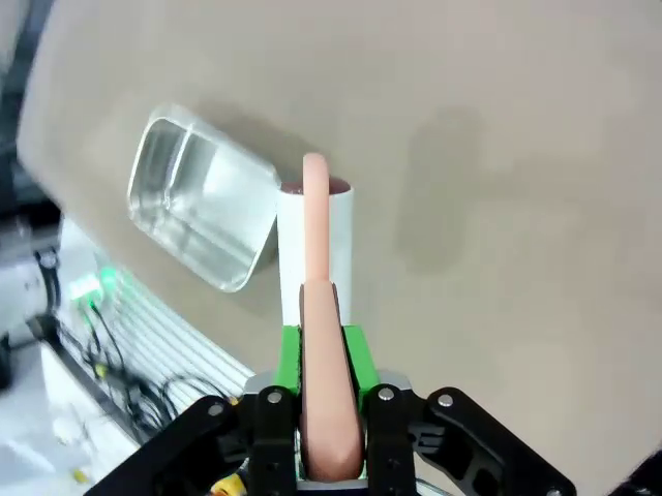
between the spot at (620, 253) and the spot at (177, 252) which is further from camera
spot at (177, 252)
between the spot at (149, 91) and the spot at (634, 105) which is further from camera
spot at (149, 91)
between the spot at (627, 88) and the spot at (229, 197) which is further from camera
spot at (229, 197)
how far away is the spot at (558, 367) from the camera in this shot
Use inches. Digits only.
12.1
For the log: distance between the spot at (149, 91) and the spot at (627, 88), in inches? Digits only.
21.0
